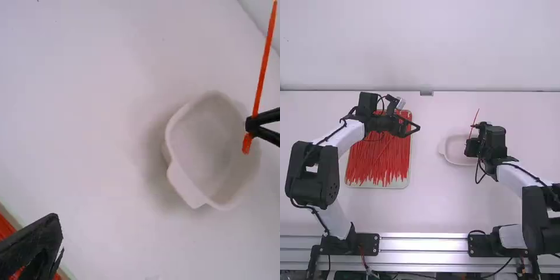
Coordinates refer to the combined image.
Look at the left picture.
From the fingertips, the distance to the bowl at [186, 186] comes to 7 in.
